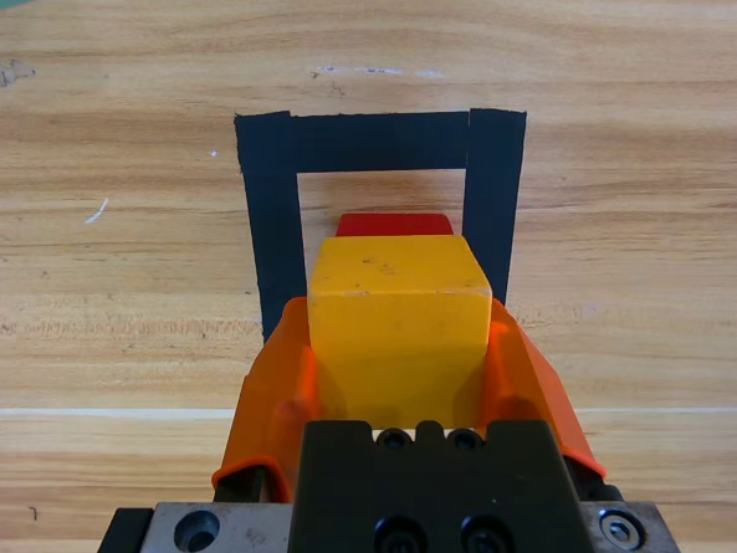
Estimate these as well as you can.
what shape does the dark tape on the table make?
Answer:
it makes a rectangular frame, with its lower part hidden by the gripper.
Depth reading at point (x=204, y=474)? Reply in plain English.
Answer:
It's 24.4 cm away.
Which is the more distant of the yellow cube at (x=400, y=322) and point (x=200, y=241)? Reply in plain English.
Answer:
It's point (x=200, y=241).
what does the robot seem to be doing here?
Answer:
stacking blocks
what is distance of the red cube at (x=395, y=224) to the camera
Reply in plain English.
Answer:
Roughly 17.6 cm.
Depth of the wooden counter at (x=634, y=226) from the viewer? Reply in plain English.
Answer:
18.5 cm, roughly.
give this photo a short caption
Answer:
gripper holding a block above a taped outline
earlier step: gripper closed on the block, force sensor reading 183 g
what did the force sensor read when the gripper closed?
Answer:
183 g
